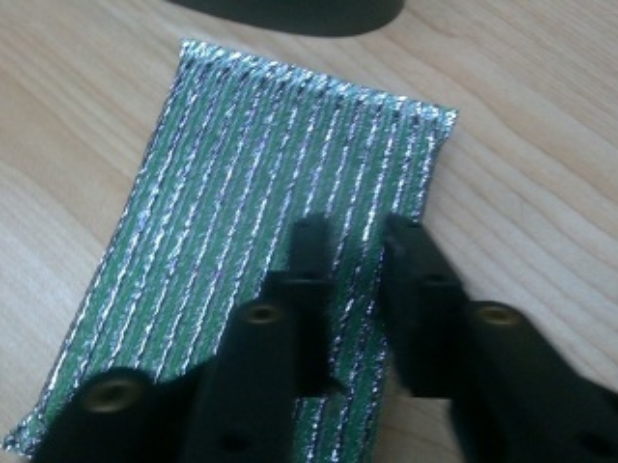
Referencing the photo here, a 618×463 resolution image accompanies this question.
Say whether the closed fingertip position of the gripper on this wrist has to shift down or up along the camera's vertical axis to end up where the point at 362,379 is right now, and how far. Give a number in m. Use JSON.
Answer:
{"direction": "down", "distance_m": 0.028}

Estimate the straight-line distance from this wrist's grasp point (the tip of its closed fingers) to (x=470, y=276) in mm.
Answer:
47

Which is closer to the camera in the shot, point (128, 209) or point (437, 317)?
point (437, 317)

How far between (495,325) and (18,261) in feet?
0.44

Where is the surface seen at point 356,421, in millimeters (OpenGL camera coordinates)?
(11, -43, -94)

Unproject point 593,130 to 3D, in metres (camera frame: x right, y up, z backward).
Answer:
(0.102, 0.036, -0.149)

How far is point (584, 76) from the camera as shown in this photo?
0.15m

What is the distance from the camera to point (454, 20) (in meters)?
0.16

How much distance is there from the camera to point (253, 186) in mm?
121

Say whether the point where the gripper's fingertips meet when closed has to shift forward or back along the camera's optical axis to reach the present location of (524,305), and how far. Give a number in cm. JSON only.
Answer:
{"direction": "forward", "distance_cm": 1.9}

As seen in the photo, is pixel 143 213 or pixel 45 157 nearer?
pixel 143 213

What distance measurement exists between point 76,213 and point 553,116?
6.58 inches

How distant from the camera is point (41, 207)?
135 millimetres

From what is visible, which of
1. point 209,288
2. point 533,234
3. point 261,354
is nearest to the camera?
point 261,354

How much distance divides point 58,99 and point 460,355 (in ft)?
0.49

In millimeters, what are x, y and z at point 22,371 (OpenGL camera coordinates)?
(-83, -41, -121)

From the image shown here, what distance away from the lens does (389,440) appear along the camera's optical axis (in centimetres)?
12.0

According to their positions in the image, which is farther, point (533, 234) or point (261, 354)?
point (533, 234)

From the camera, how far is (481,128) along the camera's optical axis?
0.484 feet

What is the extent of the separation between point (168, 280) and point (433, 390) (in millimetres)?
69

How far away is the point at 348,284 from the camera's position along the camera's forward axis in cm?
10.8

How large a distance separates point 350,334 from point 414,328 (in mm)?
29

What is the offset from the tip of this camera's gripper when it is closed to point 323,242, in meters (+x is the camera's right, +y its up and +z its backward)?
(-0.007, 0.004, 0.023)

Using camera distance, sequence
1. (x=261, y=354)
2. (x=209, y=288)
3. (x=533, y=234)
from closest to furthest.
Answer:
(x=261, y=354)
(x=209, y=288)
(x=533, y=234)

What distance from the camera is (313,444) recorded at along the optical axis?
0.09 m

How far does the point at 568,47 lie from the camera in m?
0.16

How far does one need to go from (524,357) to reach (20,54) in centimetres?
18.1
